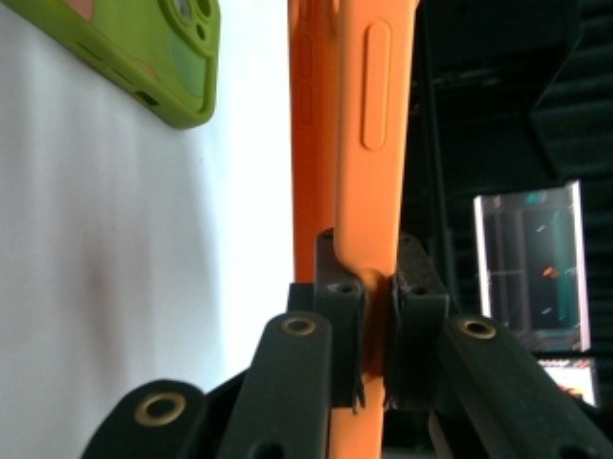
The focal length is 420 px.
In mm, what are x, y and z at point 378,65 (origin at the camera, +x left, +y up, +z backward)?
(-12, 27, -67)

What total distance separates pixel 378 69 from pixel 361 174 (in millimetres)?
18

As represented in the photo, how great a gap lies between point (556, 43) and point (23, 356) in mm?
1411

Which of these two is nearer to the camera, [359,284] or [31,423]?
[359,284]

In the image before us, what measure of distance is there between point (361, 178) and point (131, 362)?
0.389ft

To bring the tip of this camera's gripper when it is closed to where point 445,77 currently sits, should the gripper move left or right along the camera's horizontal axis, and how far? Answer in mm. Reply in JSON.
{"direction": "right", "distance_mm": 451}

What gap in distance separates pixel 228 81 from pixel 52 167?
129mm

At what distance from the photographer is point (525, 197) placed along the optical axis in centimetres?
127.6

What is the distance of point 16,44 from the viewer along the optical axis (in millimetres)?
120

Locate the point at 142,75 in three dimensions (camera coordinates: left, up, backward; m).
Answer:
(0.059, 0.055, -0.151)

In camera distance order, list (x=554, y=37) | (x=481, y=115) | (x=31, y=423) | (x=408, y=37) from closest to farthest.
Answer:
(x=408, y=37)
(x=31, y=423)
(x=554, y=37)
(x=481, y=115)

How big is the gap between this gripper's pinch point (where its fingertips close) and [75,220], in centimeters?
8.9

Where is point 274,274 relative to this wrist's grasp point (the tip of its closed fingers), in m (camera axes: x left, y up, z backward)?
(0.033, -0.022, -0.156)

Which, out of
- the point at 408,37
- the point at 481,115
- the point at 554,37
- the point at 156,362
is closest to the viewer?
the point at 408,37

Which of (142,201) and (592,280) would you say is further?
(592,280)

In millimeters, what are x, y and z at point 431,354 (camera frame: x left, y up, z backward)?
(-23, -23, -76)

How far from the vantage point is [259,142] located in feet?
0.870

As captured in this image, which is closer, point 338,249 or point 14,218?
point 338,249

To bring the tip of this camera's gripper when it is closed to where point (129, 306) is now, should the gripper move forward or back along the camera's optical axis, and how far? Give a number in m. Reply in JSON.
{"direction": "forward", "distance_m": 0.039}

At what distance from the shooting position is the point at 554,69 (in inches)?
49.50

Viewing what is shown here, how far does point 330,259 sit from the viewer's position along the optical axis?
0.086m

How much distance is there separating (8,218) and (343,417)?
0.101 m

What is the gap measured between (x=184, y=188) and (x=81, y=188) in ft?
0.178

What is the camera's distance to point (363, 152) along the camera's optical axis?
0.237 ft

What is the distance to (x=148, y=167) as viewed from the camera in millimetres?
167

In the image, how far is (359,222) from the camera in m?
0.077

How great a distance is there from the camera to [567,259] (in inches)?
50.15
